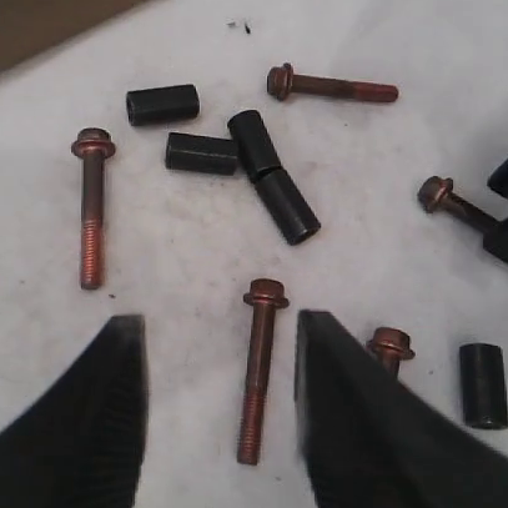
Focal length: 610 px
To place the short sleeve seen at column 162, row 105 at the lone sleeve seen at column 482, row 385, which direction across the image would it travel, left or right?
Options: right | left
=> right
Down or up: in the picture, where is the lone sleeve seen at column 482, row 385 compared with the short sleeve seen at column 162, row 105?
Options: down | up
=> down
